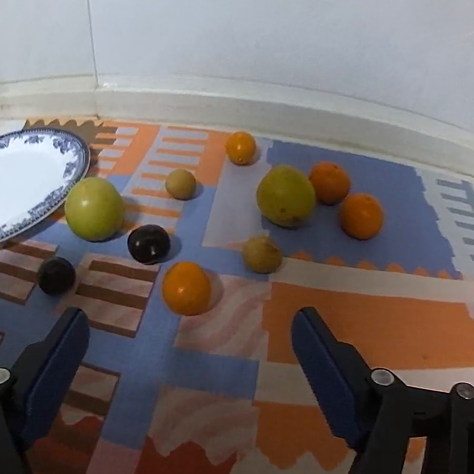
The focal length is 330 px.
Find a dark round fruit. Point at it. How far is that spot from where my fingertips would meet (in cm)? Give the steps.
Where the fingertips would meet: pixel (192, 310), depth: about 12.9 cm
Dark round fruit: pixel (148, 242), depth: about 22.5 cm
Ahead = object depth - fingertip depth = 22.5 - 12.9 = 9.6 cm
Right of the fingertips: about -3.0 cm
Down from the fingertips: about -2.2 cm
Straight-line distance = sqrt(ahead^2 + right^2 + down^2) = sqrt(9.6^2 + (-3.0)^2 + (-2.2)^2) = 10.3 cm
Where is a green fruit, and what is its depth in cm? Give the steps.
Pixel: (93, 204)
Edges: (94, 178), (94, 241)
Apparent span = 241 - 178 = 63 px
True span: about 4.8 cm
Depth = focal length * true span / apparent span = 330 * 4.8 / 63 = 25.1 cm
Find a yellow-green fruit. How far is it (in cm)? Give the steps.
Pixel: (285, 197)
Edges: (263, 178), (309, 215)
Apparent span = sqrt((309 - 263)^2 + (215 - 178)^2) = 59 px
True span: about 4.7 cm
Depth = focal length * true span / apparent span = 330 * 4.7 / 59 = 26.3 cm
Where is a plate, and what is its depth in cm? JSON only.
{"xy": [8, 183], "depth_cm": 31.6}
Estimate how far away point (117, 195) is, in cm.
24.6
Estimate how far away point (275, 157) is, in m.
0.344
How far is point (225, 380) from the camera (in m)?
0.171
